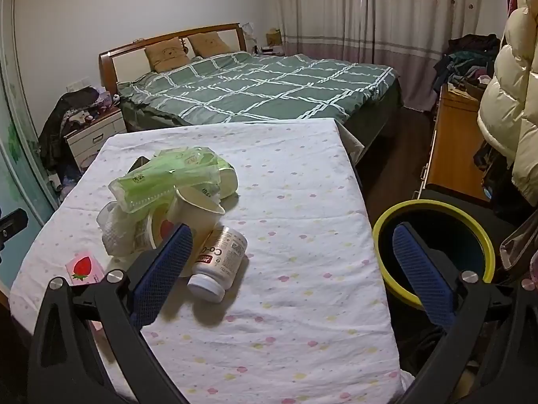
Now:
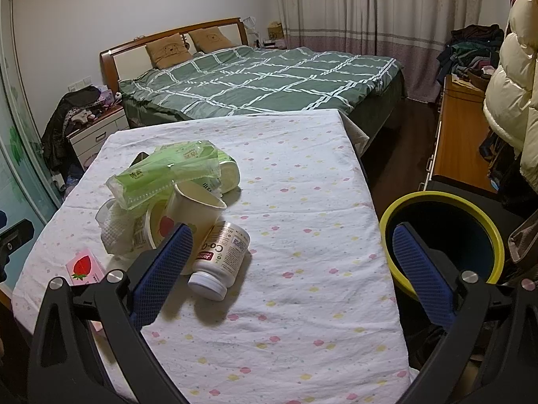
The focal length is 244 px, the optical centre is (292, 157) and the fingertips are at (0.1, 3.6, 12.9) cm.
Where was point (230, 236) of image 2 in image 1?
[228, 240]
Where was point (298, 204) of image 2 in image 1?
[293, 211]
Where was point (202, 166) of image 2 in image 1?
[202, 172]
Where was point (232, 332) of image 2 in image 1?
[229, 332]
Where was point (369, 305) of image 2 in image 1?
[361, 308]
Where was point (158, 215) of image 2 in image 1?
[159, 219]
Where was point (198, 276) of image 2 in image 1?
[197, 278]
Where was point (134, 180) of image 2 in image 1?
[136, 184]
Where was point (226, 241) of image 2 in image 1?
[225, 245]
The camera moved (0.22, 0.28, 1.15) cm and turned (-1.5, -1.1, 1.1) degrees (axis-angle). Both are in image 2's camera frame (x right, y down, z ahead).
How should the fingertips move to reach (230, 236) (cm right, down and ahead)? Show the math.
Same point in image 1: (228, 240)
Lens distortion: small
Without the rotation = (228, 240) rotated by (1.5, 1.1, -1.1) degrees = (235, 234)
Parallax in x = 235 - 230 = 5 px, too small to triangulate
Depth by eye ≈ 24.7 cm
Right of the camera ≈ -6.7 cm
Down from the camera ≈ 8.6 cm
From the fingertips = (right, down, depth) - fingertips = (-6.7, 8.6, 24.7) - (0.1, 3.6, 12.9) = (-6.8, 5.0, 11.8) cm
Between the fingers? no
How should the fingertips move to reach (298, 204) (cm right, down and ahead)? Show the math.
Same point in image 1: (293, 211)
Lens distortion: small
Without the rotation = (293, 211) rotated by (1.5, 1.1, -1.1) degrees = (299, 204)
Parallax in x = 299 - 298 = 1 px, too small to triangulate
Depth by eye ≈ 34.4 cm
Right of the camera ≈ 0.8 cm
Down from the camera ≈ 6.8 cm
From the fingertips = (right, down, depth) - fingertips = (0.8, 6.8, 34.4) - (0.1, 3.6, 12.9) = (0.7, 3.2, 21.5) cm
Between the fingers? no
